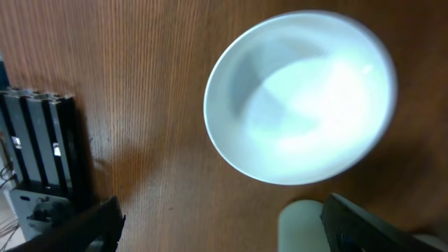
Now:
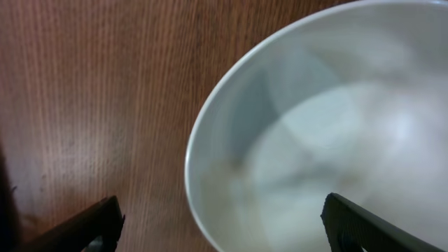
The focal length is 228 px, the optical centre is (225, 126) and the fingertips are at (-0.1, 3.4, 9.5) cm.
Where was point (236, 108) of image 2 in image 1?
[233, 77]
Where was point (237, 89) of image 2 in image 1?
[233, 65]
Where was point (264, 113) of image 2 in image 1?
[252, 79]
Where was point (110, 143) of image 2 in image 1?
[154, 104]
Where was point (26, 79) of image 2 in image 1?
[104, 65]
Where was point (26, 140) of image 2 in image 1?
[101, 105]
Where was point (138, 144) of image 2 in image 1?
[171, 104]
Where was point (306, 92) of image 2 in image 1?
[278, 65]
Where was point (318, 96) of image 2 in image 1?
[286, 67]
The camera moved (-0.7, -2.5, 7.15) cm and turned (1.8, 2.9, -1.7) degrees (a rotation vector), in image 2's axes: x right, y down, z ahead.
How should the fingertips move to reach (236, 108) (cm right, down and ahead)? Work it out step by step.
In image 1: (233, 77)
Lens distortion: small
Corrected for the turn = (233, 77) rotated by (-1.8, -2.9, 1.7) degrees = (223, 85)
Disparity in y = 85 - 108 = -23 px
Pixels from centre = 85 - 126 = -41 px
Depth = (focal length × move down - pixels from centre × move ahead) / disparity = (228 × (-2.5) - (-41) × 7.15) / (-23) = (-570 - (-293.15)) / (-23) = -276.85 / (-23) = 12.0 cm
Right of the camera = (x - centre x) × depth / focal length = (236 - 225) × 12.0 / 228 = 0.6 cm
Down from the camera = (y - centre y) × depth / focal length = (108 - 126) × 12.0 / 228 = -0.9 cm
Offset = (right, down, depth) - fingertips = (0.6, -0.9, 12.0) - (-0.1, 3.4, 9.5) = (0.7, -4.3, 2.5) cm
Between the fingers? no
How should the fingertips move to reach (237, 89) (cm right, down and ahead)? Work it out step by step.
In image 1: (233, 65)
Lens distortion: small
Corrected for the turn = (233, 65) rotated by (-1.8, -2.9, 1.7) degrees = (223, 73)
Disparity in y = 73 - 89 = -16 px
Pixels from centre = 73 - 126 = -53 px
Depth = (focal length × move down - pixels from centre × move ahead) / disparity = (228 × (-2.5) - (-53) × 7.15) / (-16) = (-570 - (-378.95)) / (-16) = -191.05 / (-16) = 11.9 cm
Right of the camera = (x - centre x) × depth / focal length = (237 - 225) × 11.9 / 228 = 0.6 cm
Down from the camera = (y - centre y) × depth / focal length = (89 - 126) × 11.9 / 228 = -1.9 cm
Offset = (right, down, depth) - fingertips = (0.6, -1.9, 11.9) - (-0.1, 3.4, 9.5) = (0.7, -5.3, 2.4) cm
Between the fingers? no
